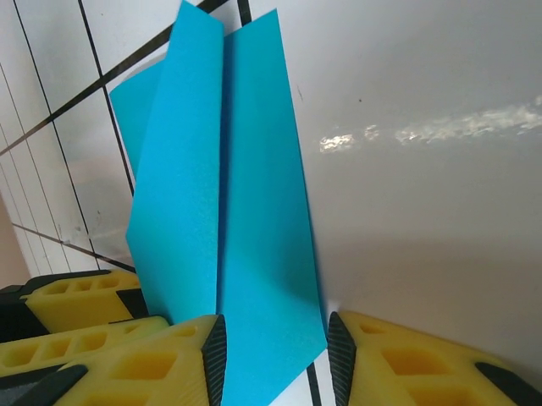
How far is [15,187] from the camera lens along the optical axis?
41.2 cm

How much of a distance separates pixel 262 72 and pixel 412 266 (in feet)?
0.195

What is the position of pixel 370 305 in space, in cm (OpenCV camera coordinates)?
(2.5, 2.5, 8.3)

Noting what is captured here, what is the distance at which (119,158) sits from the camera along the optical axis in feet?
0.541

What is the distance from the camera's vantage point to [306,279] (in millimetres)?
95

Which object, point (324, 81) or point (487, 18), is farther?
point (324, 81)

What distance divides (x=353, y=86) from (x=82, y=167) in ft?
0.636

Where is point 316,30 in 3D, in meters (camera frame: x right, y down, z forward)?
(0.010, -0.039, 0.073)

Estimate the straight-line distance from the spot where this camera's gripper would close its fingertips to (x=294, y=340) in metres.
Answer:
0.015

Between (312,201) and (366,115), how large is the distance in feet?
0.086

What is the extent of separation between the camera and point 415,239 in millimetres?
70

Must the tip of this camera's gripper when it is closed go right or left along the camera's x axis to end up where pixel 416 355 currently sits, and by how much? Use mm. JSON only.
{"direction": "right", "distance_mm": 28}

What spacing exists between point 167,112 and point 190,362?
0.074m

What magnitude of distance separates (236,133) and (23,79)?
241 mm

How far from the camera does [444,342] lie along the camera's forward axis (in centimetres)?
7.0

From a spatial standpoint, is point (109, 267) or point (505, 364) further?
point (109, 267)

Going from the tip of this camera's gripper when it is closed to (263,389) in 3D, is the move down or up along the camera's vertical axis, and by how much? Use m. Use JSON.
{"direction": "down", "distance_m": 0.035}

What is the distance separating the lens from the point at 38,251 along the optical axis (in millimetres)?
426

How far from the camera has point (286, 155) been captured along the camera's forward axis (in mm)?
88

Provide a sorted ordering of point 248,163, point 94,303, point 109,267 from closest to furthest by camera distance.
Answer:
point 248,163 < point 94,303 < point 109,267

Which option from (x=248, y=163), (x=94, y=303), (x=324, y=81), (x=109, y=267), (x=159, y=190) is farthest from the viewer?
(x=109, y=267)

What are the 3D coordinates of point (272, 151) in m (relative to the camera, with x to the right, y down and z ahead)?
(0.000, -0.015, 0.091)

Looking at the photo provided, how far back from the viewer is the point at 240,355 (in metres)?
0.129

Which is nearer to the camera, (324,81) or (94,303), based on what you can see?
(324,81)

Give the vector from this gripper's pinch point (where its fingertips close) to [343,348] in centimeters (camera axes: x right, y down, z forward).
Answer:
(1.6, 0.0, -1.2)

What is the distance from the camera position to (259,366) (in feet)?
0.402

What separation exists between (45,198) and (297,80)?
12.48 inches
